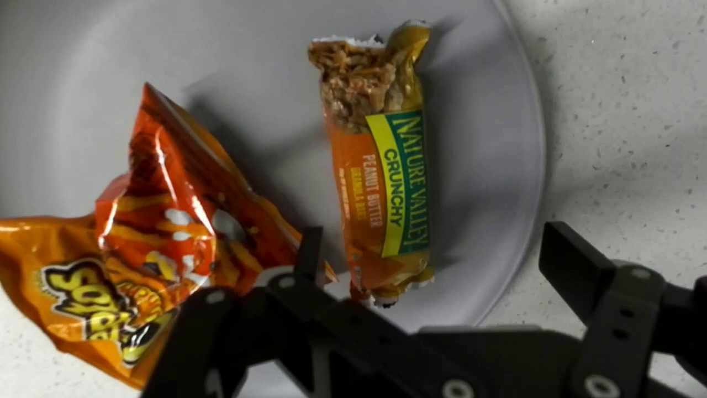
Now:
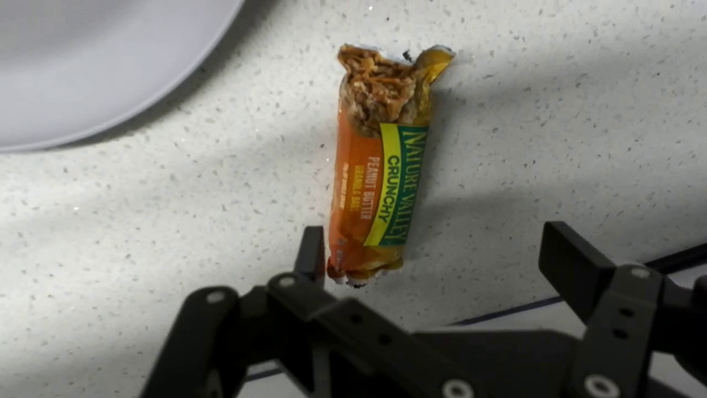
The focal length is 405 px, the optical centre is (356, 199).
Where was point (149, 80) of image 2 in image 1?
hidden
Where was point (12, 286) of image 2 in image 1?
out of view
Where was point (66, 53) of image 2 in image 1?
hidden
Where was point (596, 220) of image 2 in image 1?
out of view
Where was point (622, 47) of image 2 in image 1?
out of view
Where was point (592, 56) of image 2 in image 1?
out of view
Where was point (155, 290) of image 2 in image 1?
out of view
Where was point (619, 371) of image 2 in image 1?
on the gripper
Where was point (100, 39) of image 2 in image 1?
hidden
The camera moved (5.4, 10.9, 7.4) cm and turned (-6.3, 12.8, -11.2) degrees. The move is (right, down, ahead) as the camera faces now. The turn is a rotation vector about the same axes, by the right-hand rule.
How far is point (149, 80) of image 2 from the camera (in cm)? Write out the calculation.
Same point in image 1: hidden, so can't triangulate
Estimated depth: about 16.5 cm
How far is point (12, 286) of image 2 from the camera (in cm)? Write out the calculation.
Same point in image 1: out of view, so can't triangulate
Estimated depth: about 21.3 cm
